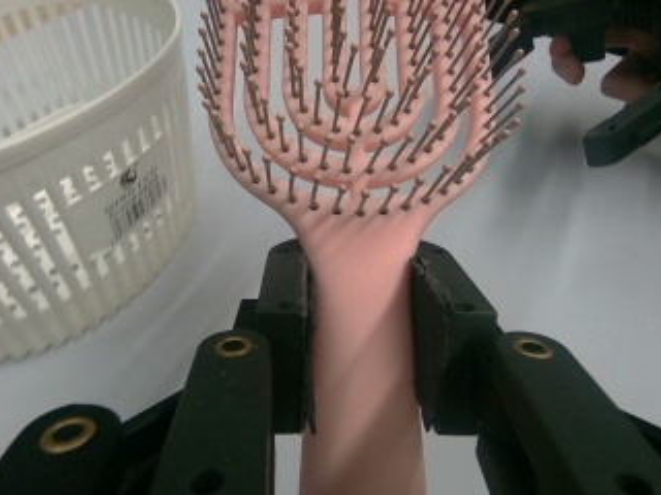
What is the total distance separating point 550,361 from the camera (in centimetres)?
6.8

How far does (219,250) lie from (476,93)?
0.169 m

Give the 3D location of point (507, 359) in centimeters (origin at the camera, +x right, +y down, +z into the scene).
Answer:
(2.7, 1.7, 6.9)

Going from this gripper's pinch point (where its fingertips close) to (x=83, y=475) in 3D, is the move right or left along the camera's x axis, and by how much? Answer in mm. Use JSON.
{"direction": "left", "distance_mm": 34}

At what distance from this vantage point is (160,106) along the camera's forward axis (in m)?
0.162

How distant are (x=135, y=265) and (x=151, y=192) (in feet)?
0.112

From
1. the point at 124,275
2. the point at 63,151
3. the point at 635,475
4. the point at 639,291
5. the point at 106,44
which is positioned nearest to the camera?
the point at 635,475

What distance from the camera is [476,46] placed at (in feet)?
0.306

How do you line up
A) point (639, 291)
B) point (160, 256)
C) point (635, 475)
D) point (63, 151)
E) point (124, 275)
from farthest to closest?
point (639, 291) > point (160, 256) > point (124, 275) > point (63, 151) > point (635, 475)

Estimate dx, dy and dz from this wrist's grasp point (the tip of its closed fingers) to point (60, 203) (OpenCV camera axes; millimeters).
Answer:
(-91, -22, 24)

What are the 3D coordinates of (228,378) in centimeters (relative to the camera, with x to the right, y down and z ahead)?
(-1.4, 1.8, 6.3)

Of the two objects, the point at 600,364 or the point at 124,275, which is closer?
the point at 124,275

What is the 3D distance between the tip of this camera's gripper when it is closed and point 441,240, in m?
0.154

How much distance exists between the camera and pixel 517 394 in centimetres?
6.2

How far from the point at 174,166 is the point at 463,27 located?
134 millimetres

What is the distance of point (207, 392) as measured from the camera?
0.196 feet

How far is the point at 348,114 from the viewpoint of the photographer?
90mm

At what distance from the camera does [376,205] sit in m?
0.091

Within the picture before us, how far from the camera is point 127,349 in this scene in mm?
191

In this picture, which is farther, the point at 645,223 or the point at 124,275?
the point at 645,223

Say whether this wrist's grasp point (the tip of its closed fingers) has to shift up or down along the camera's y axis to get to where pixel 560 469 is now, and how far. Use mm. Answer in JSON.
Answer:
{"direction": "down", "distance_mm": 17}

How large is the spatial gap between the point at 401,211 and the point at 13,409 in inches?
6.84

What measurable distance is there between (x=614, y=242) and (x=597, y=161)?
0.079 metres

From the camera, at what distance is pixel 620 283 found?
251 mm

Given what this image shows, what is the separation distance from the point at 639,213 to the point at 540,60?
0.639ft

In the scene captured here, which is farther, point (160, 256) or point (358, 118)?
point (160, 256)

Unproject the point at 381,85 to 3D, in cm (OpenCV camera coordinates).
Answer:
(1.0, -3.3, 9.0)
